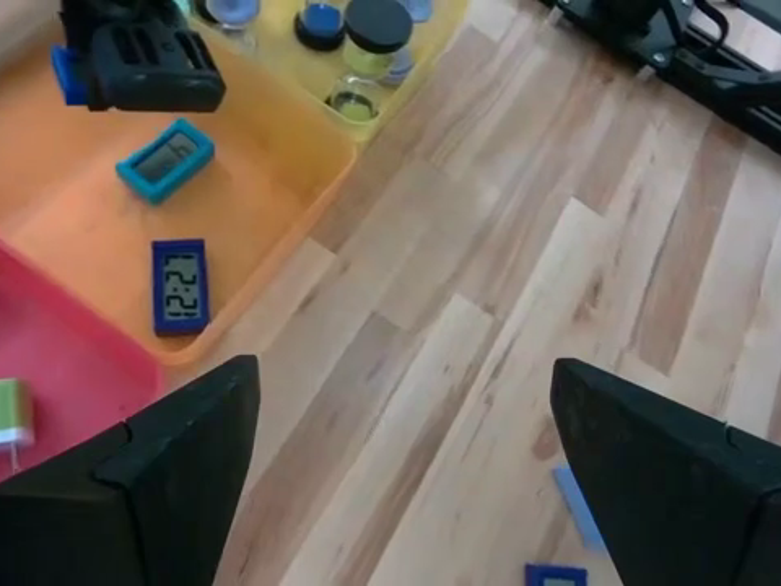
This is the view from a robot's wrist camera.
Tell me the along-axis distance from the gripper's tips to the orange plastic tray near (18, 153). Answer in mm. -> Approx. 278 mm.
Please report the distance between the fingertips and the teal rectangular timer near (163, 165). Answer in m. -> 0.318 m.
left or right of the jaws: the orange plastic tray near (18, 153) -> My answer: left.
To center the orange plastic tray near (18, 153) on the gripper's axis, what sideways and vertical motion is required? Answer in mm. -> Move 246 mm left and 26 mm up.
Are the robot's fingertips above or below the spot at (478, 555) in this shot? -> The robot's fingertips appear above the spot at (478, 555) in the shot.
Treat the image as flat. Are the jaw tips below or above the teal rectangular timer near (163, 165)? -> The jaw tips appear below the teal rectangular timer near (163, 165) in the image.
